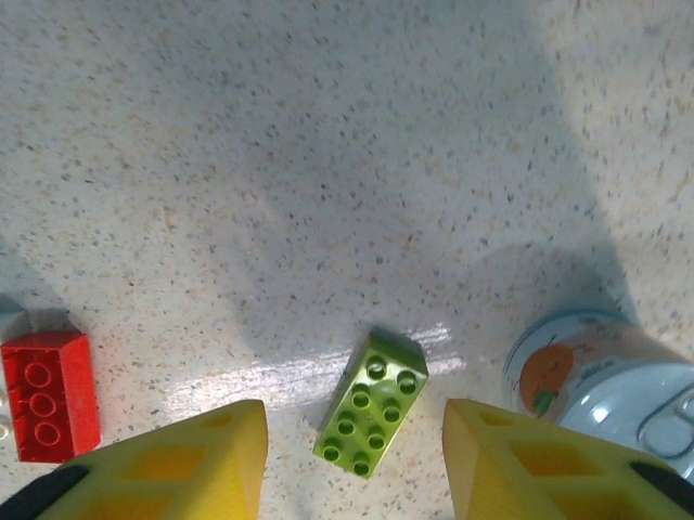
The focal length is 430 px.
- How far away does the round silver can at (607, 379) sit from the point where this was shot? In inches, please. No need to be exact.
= 6
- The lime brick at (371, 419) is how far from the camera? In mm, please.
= 200
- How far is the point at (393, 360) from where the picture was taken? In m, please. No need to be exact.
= 0.19
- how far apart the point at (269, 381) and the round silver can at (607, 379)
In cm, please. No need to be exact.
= 15
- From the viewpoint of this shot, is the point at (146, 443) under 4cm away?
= no
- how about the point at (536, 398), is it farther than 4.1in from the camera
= yes
